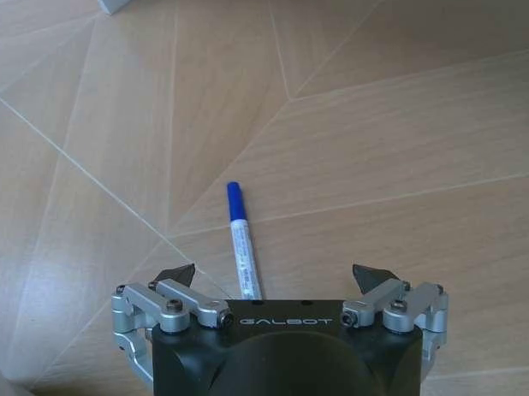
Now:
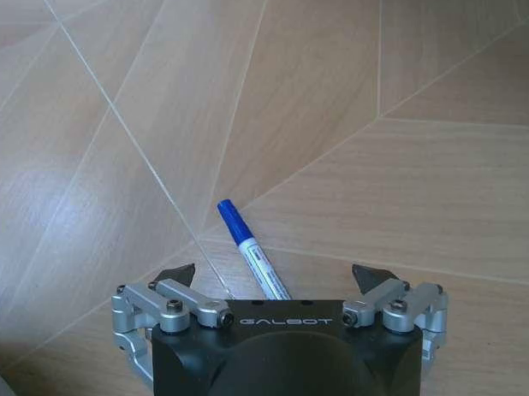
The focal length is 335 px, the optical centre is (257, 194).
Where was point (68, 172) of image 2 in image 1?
[37, 218]
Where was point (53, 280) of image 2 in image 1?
[47, 311]
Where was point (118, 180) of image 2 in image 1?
[84, 211]
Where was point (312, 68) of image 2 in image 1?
[227, 76]
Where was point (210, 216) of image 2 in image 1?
[171, 217]
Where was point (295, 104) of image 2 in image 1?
[220, 108]
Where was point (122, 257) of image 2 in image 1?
[104, 272]
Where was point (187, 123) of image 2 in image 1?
[133, 148]
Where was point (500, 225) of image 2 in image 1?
[400, 154]
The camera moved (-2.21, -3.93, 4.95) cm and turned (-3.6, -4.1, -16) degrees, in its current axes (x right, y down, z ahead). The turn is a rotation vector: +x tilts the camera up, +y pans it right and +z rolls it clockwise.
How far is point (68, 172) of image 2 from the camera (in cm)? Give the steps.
Same point in image 1: (37, 218)
Lens distortion: small
Without the rotation = (37, 218) rotated by (3.6, 4.1, 16) degrees = (74, 141)
Parallax in y = 141 − 172 = -31 px
Pixels from centre = 141 − 194 = -53 px
Depth = (focal length × move down − pixels from centre × move ahead) / parallax = (335 × (-3.93) − (-53) × 4.95) / (-31) = (-1316.55 − (-262.35)) / (-31) = -1054.2 / (-31) = 34.0 cm
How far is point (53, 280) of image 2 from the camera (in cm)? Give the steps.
Same point in image 1: (47, 311)
Lens distortion: small
Without the rotation = (47, 311) rotated by (3.6, 4.1, 16) degrees = (62, 229)
Parallax in y = 229 − 280 = -51 px
Pixels from centre = 229 − 194 = 35 px
Depth = (focal length × move down − pixels from centre × move ahead) / parallax = (335 × (-3.93) − 35 × 4.95) / (-51) = (-1316.55 − 173.25) / (-51) = -1489.8 / (-51) = 29.2 cm
